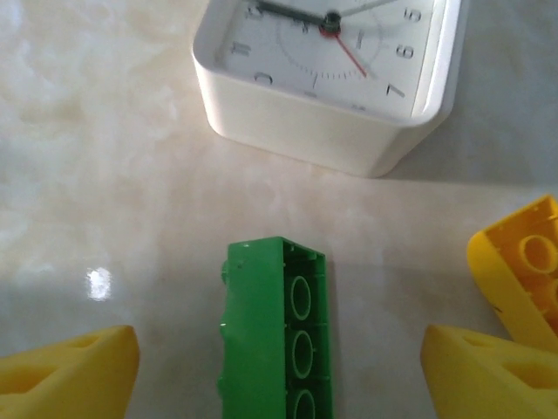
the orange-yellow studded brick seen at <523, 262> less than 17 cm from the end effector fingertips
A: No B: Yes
B
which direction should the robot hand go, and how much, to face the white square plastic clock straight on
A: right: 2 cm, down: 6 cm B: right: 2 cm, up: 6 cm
B
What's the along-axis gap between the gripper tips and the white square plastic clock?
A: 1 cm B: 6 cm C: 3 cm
B
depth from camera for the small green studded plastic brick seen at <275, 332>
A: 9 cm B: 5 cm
A
